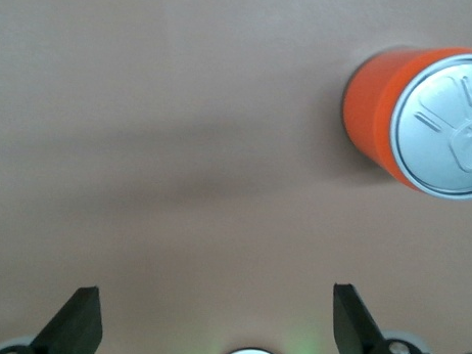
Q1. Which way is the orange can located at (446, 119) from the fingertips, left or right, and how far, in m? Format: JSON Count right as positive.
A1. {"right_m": 0.234}

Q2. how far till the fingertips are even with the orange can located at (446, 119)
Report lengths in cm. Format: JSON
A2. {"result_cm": 26.9}

